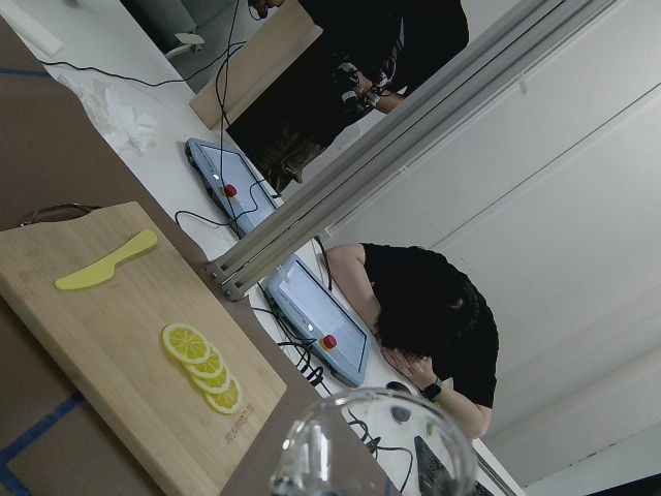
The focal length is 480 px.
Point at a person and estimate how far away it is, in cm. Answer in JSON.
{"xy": [434, 310], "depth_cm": 127.3}
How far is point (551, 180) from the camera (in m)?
2.359
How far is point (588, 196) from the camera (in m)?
2.346
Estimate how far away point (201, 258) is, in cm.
70.1
